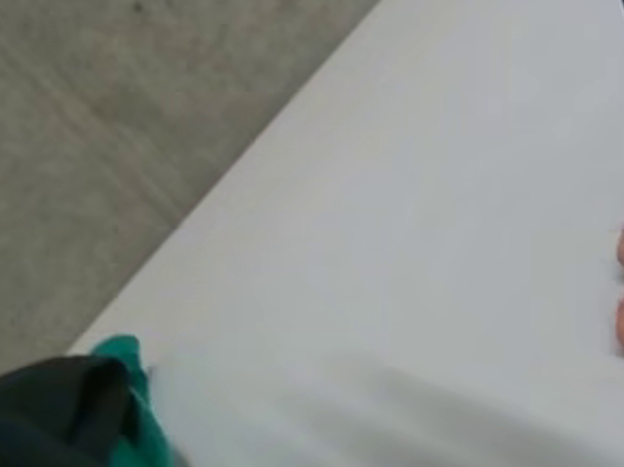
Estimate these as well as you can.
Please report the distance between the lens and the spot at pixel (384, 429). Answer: 34.4 cm
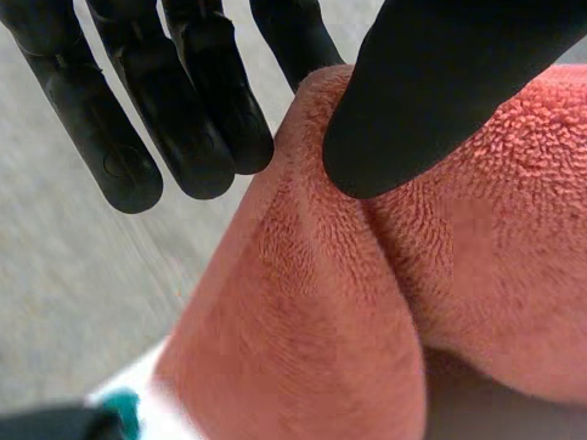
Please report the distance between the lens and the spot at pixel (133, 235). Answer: 60.7 cm
